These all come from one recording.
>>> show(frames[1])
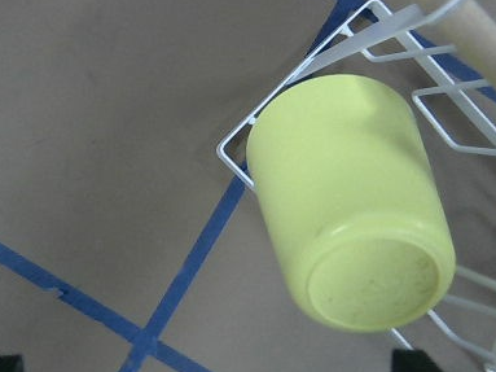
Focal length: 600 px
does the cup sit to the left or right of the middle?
right
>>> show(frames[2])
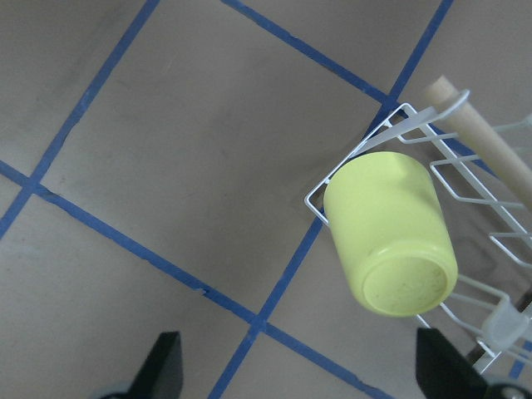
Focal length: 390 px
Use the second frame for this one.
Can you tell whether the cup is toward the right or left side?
right
